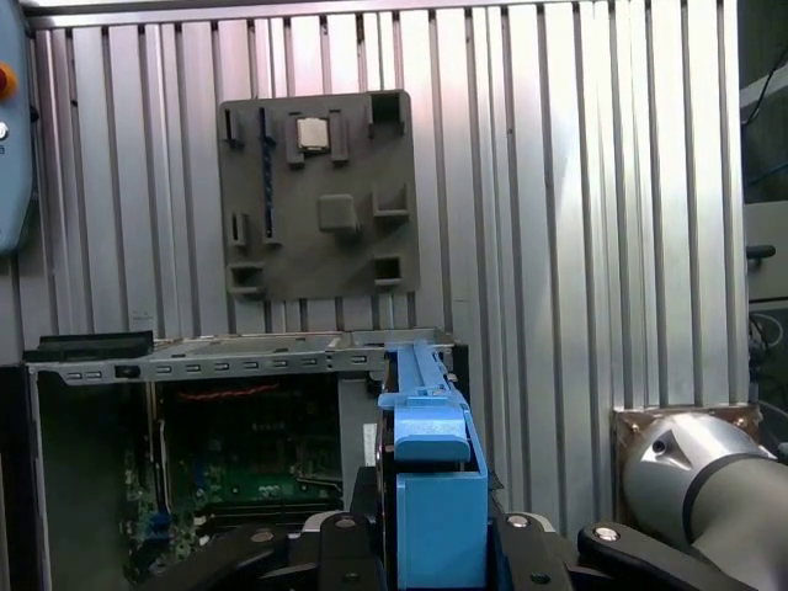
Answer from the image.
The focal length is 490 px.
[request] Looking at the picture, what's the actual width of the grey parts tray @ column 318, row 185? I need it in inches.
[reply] About 8.2 in.
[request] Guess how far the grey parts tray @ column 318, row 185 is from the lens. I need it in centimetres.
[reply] About 53.1 cm.
